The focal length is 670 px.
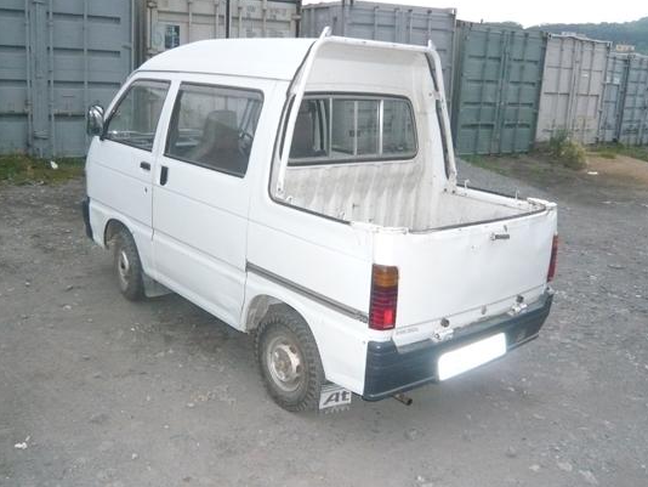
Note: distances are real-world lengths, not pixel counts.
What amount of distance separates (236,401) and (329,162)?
1691mm

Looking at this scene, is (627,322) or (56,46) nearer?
(627,322)

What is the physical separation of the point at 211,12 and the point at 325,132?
7581 millimetres

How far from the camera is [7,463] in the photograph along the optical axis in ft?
11.4

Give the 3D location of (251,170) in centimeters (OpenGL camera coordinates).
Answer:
(-44, 44, -410)

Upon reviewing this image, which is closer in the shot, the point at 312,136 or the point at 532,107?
the point at 312,136

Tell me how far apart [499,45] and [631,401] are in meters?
11.1

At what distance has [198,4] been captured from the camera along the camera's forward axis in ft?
36.4

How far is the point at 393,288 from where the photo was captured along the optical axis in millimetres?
3366

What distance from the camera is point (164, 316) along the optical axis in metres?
5.50

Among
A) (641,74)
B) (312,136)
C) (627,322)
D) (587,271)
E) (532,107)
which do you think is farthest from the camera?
(641,74)

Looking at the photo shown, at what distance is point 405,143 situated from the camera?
16.3ft

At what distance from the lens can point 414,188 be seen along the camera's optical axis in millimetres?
5043

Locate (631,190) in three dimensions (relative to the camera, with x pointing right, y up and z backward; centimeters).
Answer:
(594, 103, -1298)

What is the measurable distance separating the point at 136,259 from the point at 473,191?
2725mm

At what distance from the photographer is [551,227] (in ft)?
13.9

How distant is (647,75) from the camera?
61.6ft

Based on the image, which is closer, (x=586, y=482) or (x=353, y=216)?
(x=586, y=482)

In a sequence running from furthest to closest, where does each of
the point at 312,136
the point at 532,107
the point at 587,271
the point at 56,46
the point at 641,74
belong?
the point at 641,74 → the point at 532,107 → the point at 56,46 → the point at 587,271 → the point at 312,136

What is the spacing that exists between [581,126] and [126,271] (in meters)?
14.1

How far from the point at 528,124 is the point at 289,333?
41.9 feet

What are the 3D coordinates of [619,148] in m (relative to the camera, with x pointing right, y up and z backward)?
(7.89, 2.53, -17.96)

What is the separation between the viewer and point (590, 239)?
345 inches
